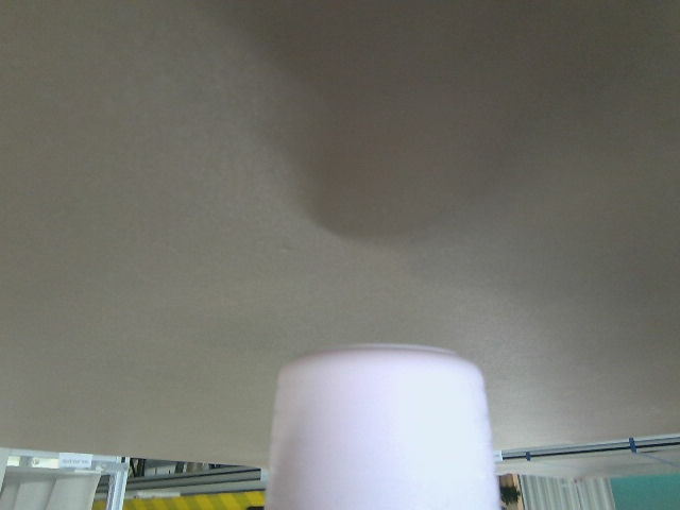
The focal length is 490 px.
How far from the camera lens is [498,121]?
103 mm

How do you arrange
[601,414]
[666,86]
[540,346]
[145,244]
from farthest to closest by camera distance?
[601,414] > [540,346] > [145,244] > [666,86]

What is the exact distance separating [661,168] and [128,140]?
12.4cm

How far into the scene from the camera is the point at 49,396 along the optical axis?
342mm

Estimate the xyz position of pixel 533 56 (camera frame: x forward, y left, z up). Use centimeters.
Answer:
(8.8, -3.4, 3.6)

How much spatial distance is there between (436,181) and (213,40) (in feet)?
0.20

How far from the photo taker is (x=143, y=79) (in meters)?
0.09

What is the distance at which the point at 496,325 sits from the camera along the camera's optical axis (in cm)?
22.4

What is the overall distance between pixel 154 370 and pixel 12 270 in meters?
0.14

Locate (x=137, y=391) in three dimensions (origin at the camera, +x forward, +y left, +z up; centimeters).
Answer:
(33.1, 13.6, -9.0)

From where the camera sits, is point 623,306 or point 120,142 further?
point 623,306

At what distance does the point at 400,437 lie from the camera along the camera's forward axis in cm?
11.2

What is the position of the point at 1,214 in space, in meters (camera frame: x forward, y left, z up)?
(0.131, 0.090, 0.012)

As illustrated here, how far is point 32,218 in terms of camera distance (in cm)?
13.4

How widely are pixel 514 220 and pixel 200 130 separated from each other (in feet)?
0.29

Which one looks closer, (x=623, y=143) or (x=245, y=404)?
(x=623, y=143)

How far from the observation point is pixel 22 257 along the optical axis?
155 mm

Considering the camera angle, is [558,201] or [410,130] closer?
[410,130]

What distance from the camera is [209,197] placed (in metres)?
0.13

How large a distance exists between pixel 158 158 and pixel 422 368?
0.261 ft

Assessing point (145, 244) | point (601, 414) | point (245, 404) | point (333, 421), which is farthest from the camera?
point (601, 414)

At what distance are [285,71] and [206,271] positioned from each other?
0.306ft

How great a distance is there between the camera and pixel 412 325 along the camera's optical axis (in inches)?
8.67
